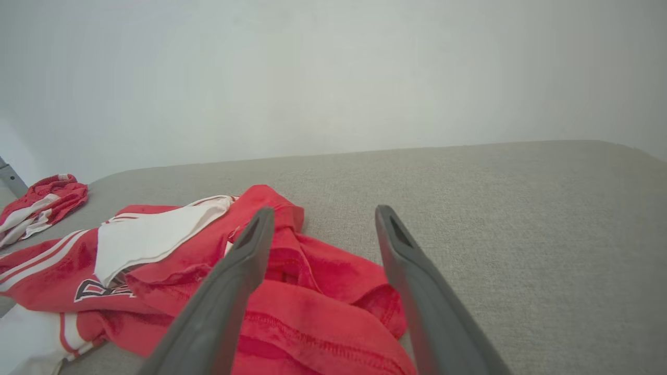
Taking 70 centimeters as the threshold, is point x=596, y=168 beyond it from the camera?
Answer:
no
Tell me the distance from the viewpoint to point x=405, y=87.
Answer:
53.5 centimeters
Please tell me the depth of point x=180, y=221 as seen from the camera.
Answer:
25.3 centimeters
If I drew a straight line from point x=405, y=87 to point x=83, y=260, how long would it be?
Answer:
58.2 centimeters
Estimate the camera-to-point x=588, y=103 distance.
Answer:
48.3 centimeters
